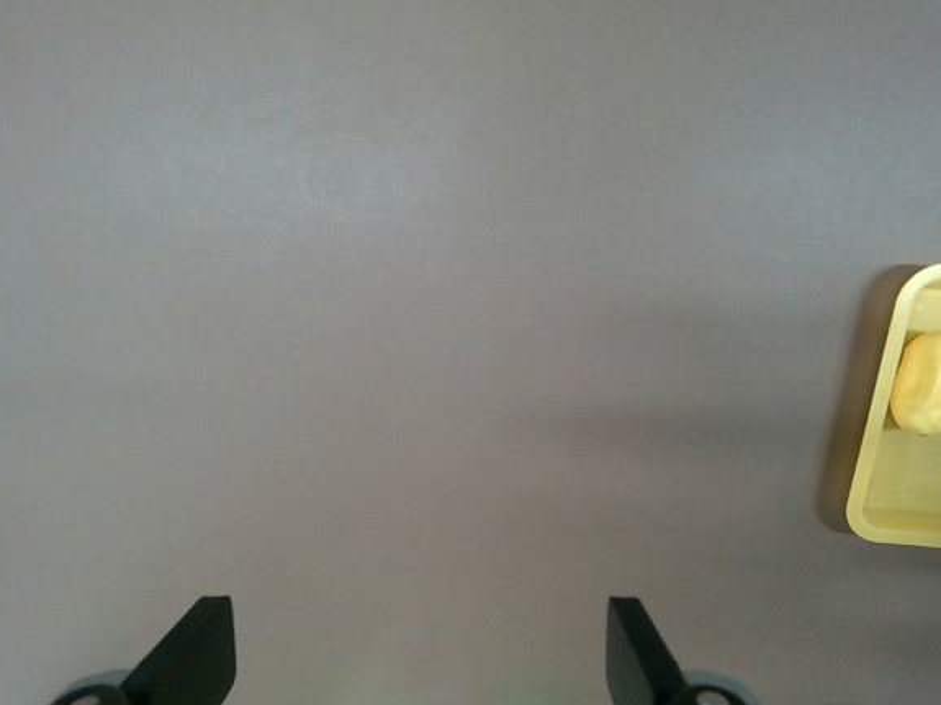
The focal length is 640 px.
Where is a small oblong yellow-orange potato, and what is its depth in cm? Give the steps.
Location: (935, 391)
Edge pixels: (935, 332), (935, 432)
Size in pixels = 432 - 332 = 100 px
Real size ≈ 8.8 cm
Depth = focal length × real size / size in pixels = 640 × 8.8 / 100 = 56.3 cm
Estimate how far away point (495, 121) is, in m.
0.553
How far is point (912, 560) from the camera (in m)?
0.623
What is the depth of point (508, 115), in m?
0.550
